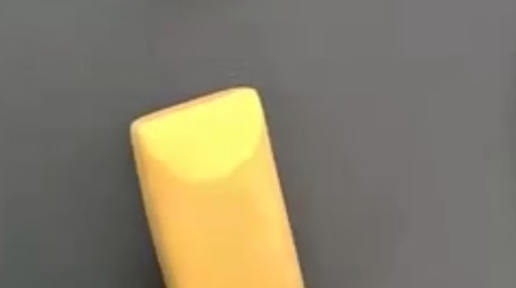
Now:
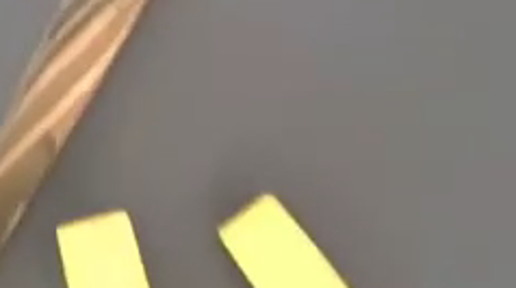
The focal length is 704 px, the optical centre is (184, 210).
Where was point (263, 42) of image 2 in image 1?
out of view
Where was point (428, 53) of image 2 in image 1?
out of view
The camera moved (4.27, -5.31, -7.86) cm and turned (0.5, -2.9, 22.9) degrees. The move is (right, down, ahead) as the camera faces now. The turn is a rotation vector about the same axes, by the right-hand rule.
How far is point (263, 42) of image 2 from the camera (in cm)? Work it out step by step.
Same point in image 1: out of view, so can't triangulate
Estimated depth ≈ 18.7 cm
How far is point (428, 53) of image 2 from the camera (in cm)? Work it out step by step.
Same point in image 1: out of view, so can't triangulate
Estimated depth ≈ 19.5 cm
